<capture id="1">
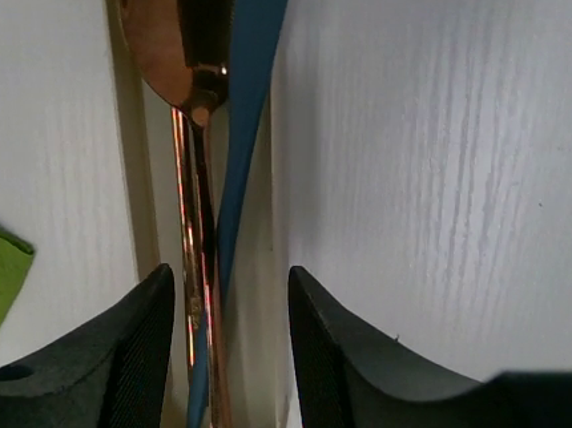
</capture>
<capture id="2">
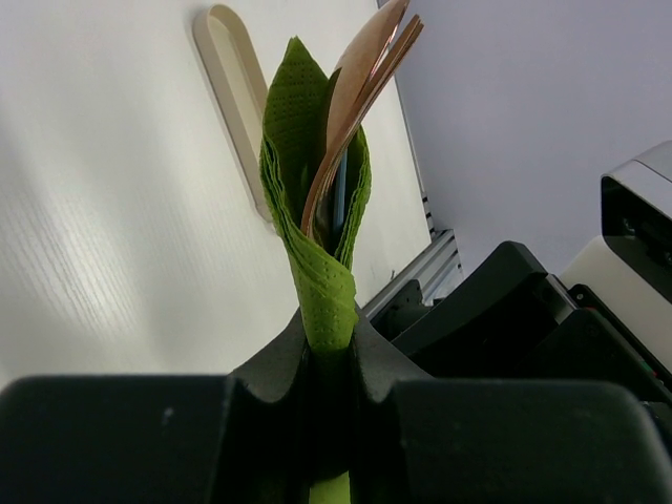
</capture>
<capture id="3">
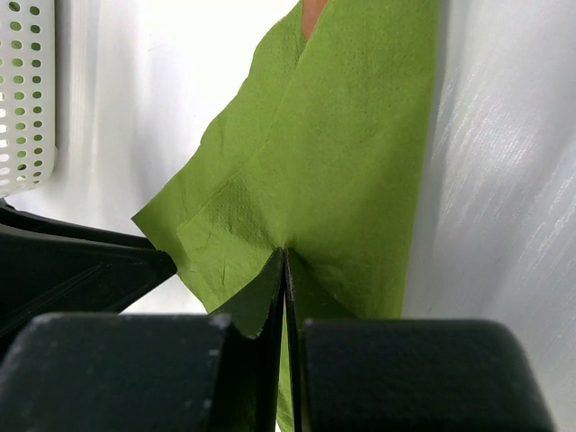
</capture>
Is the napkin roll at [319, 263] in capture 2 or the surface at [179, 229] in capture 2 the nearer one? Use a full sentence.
Looking at the napkin roll at [319, 263] in capture 2 and the surface at [179, 229] in capture 2, what sits nearer the lens is the napkin roll at [319, 263] in capture 2.
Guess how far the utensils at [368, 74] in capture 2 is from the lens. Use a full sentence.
The utensils at [368, 74] in capture 2 sits 4.0 inches from the camera.
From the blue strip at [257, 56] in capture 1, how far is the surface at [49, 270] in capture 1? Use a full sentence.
The real-world distance between the blue strip at [257, 56] in capture 1 and the surface at [49, 270] in capture 1 is approximately 4.7 inches.
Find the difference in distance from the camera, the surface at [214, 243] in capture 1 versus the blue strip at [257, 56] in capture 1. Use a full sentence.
Taking the blue strip at [257, 56] in capture 1 as the reference, the surface at [214, 243] in capture 1 is farther away by 1.0 inches.
